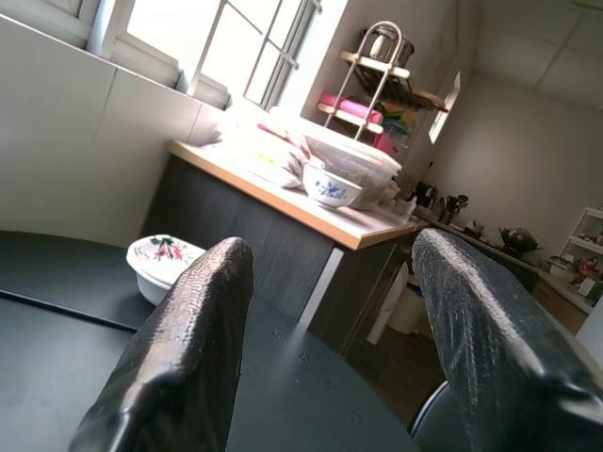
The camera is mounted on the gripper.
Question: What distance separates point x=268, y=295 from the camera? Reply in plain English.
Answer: From the lens, point x=268, y=295 is about 67.5 cm away.

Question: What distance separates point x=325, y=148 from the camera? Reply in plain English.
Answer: From the lens, point x=325, y=148 is about 88.8 cm away.

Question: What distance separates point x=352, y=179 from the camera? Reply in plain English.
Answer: From the lens, point x=352, y=179 is about 88.3 cm away.

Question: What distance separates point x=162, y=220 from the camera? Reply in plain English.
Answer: From the lens, point x=162, y=220 is about 78.0 cm away.

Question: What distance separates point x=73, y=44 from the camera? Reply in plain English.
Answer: From the lens, point x=73, y=44 is about 58.7 cm away.

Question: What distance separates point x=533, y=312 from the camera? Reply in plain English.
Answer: From the lens, point x=533, y=312 is about 6.3 cm away.

